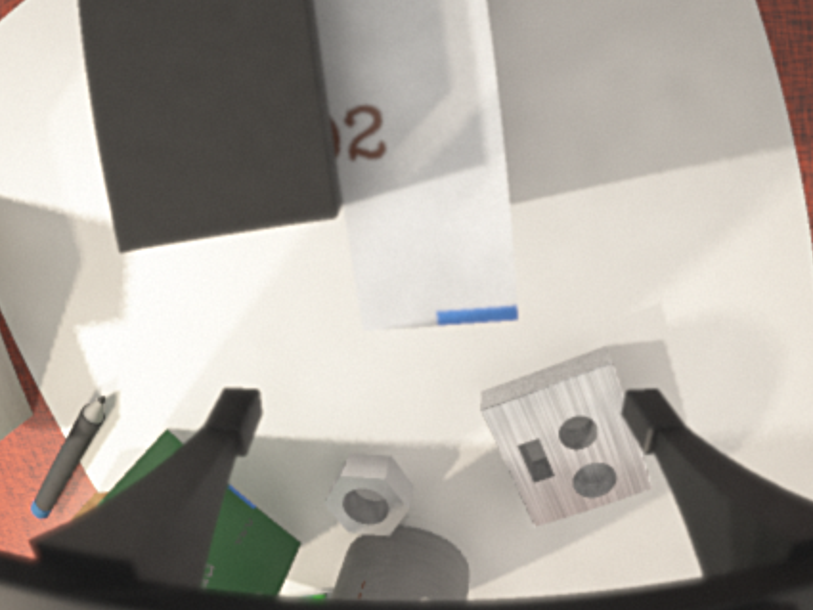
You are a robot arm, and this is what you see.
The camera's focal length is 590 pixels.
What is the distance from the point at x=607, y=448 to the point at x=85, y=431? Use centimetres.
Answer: 29.0 cm
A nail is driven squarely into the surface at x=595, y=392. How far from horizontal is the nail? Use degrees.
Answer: 90°
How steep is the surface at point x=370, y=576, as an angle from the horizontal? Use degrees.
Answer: 90°
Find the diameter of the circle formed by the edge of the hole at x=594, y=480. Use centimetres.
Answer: 2.2 cm
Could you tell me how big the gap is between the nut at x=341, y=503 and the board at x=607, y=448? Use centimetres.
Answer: 5.5 cm
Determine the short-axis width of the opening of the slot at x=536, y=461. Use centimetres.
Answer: 1.1 cm
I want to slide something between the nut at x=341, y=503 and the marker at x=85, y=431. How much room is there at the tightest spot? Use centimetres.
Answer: 14.1 cm
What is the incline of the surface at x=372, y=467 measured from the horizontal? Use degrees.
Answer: 89°
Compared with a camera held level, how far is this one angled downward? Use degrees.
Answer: 68°
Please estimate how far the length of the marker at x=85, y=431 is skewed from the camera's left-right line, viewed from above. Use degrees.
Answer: 49°
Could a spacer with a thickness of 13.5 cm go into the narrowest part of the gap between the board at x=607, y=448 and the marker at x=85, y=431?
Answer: yes
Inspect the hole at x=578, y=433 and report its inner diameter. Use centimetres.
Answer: 1.9 cm
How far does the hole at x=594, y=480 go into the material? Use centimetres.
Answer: 1.3 cm
